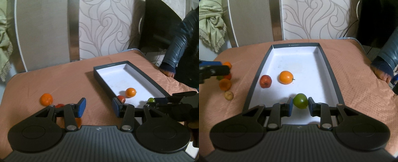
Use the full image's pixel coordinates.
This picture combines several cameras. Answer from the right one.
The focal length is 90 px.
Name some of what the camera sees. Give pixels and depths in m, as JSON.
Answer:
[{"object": "red fruit", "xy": [265, 81], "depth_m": 0.201}, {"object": "pale yellowish fruit", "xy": [229, 95], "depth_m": 0.177}, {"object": "cloth", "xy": [354, 81], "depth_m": 0.232}, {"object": "box", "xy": [329, 70], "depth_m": 0.216}, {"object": "green fruit", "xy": [300, 101], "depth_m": 0.141}]

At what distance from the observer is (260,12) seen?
0.39m

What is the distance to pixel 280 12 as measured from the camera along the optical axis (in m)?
0.40

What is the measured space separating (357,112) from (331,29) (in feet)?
1.92

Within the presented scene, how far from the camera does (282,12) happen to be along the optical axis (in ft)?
1.43

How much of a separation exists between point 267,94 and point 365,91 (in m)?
0.25

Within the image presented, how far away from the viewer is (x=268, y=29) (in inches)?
18.27

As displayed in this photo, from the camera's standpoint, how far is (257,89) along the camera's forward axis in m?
0.19

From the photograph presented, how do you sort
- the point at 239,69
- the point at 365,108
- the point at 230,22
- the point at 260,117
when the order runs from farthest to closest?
the point at 230,22, the point at 239,69, the point at 365,108, the point at 260,117

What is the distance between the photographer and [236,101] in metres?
0.19

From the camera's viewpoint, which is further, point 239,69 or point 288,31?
point 288,31

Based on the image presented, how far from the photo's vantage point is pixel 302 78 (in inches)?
9.48

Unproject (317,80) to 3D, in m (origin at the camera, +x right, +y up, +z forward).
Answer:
(0.046, -0.008, 0.236)

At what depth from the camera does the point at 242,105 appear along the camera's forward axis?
18.0 centimetres

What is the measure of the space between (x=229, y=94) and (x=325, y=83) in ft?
0.81

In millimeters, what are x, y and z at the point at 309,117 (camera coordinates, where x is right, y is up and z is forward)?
(18, -78, 164)

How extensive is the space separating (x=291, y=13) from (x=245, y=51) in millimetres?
336
